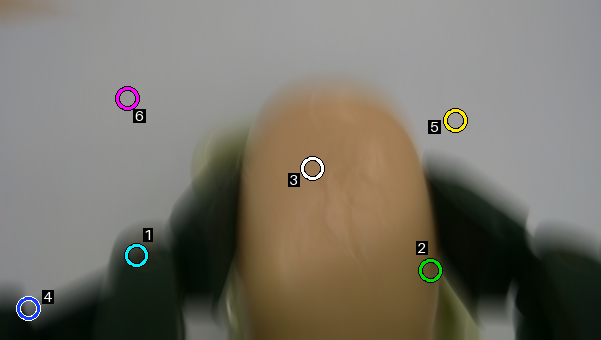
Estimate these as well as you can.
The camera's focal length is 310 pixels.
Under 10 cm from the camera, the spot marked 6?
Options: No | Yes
No
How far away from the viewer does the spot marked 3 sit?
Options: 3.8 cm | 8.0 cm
8.0 cm
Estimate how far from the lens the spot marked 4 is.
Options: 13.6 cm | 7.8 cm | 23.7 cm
13.6 cm
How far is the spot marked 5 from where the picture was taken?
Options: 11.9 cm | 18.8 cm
18.8 cm
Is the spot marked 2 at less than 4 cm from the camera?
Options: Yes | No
No
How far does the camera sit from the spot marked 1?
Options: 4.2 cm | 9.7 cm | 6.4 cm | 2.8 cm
6.4 cm
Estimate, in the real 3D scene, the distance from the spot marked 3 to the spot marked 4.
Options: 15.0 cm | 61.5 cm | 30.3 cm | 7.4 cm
15.0 cm
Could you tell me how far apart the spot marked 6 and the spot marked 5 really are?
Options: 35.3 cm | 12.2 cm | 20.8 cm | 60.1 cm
20.8 cm
